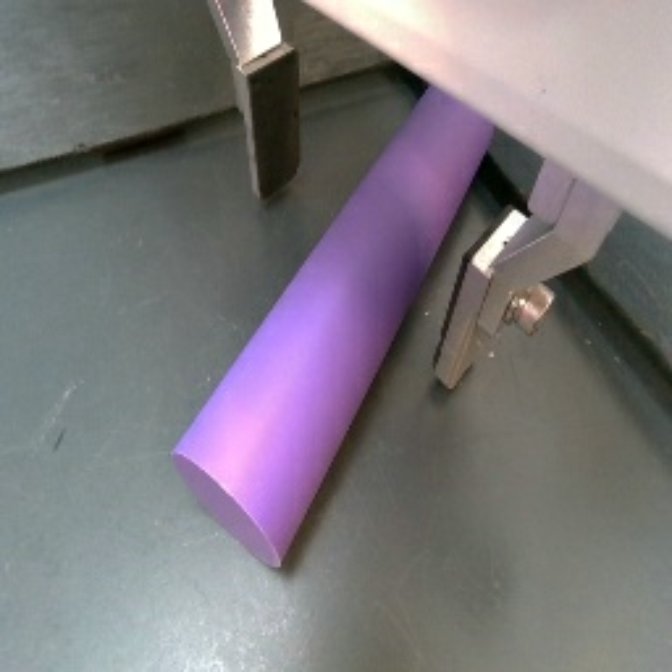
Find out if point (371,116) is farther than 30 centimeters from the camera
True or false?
False.

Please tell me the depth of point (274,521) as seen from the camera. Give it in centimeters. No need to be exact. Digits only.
9

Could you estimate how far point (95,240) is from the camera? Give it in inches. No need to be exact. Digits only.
6

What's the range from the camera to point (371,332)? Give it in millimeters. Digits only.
114

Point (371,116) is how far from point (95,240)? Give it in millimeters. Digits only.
134

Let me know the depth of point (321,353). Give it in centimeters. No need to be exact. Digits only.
10

